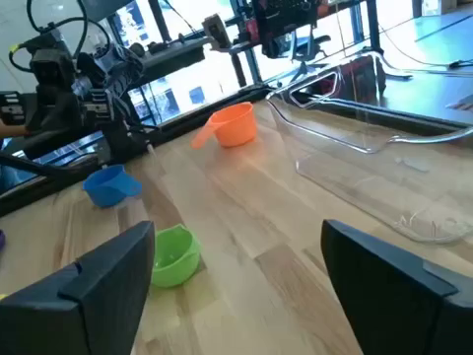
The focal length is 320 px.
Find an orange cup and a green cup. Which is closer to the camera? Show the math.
Orange cup: pixel (232, 124), depth ≈ 56.3 cm
Green cup: pixel (186, 257), depth ≈ 31.4 cm
Depths: 31.4 < 56.3
Closer to the camera: green cup
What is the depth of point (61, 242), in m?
0.498
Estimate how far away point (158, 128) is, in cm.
77.9
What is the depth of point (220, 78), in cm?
307.2
